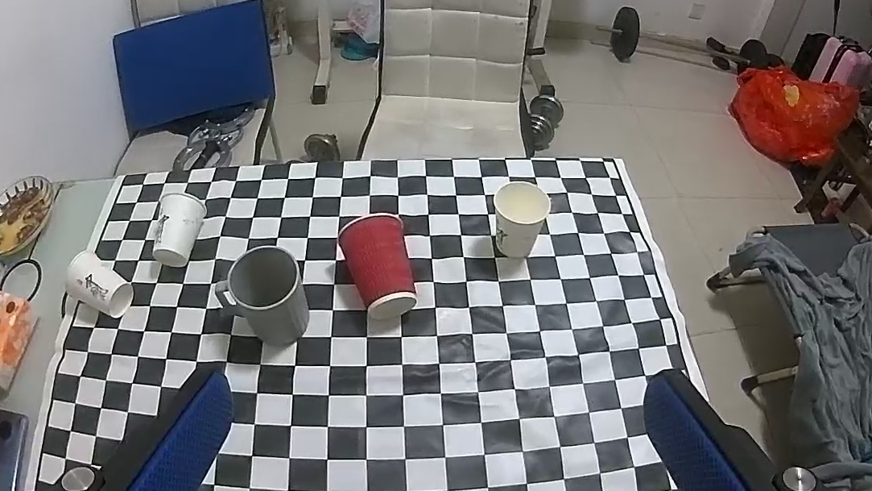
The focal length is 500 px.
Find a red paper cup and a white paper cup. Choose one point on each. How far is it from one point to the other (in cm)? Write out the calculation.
Red paper cup: at (370, 241), depth ≈ 60.4 cm
White paper cup: at (88, 278), depth ≈ 55.6 cm
Offset across the image ≈ 39.7 cm
Depth offset = 60.4 - 55.6 = 4.8 cm
Straight-line distance = √(offset across the image² + depth offset²) = √(39.7² + 4.8²) = 40.0 cm
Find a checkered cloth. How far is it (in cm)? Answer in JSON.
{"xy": [447, 478], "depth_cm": 50.3}
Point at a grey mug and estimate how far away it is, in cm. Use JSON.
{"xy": [263, 289], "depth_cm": 58.2}
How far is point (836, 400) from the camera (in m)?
0.998
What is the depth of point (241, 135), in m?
1.276
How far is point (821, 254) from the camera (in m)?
1.337
